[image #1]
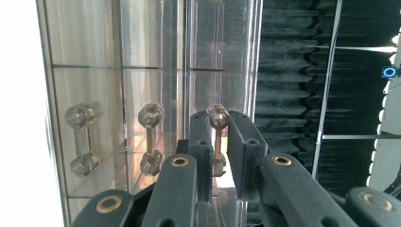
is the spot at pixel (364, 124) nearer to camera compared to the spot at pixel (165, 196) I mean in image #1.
no
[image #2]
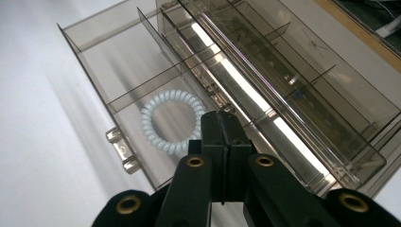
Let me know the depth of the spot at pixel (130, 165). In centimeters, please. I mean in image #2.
14
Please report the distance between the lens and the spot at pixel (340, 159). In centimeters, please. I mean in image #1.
197
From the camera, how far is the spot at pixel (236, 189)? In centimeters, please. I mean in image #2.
8
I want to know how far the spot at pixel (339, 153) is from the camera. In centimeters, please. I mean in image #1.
196
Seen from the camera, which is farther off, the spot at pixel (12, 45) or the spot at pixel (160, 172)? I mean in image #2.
spot at pixel (12, 45)
